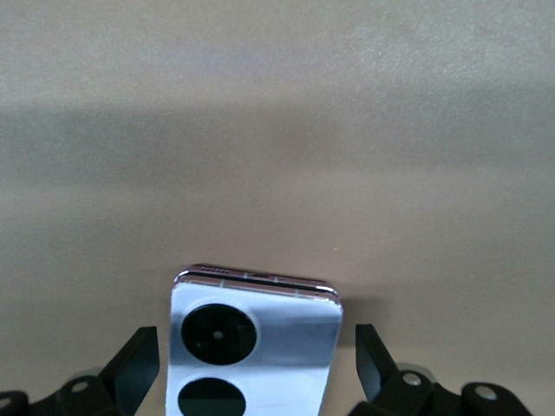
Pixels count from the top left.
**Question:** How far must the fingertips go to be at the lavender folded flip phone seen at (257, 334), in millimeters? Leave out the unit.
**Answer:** 22

